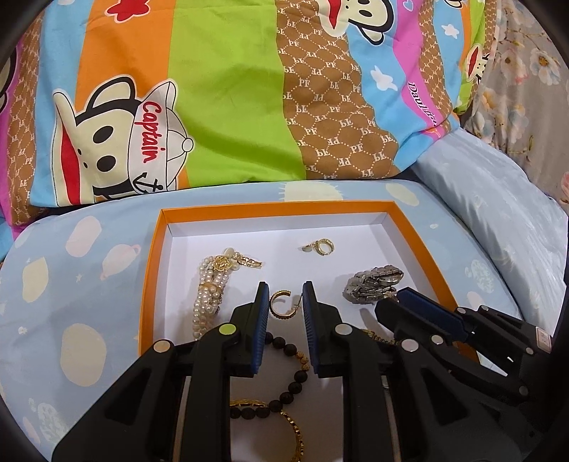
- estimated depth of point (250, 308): 0.097 m
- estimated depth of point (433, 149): 0.311 m
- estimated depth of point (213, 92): 0.216 m
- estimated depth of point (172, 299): 0.132 m
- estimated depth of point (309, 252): 0.177 m
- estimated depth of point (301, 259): 0.171 m
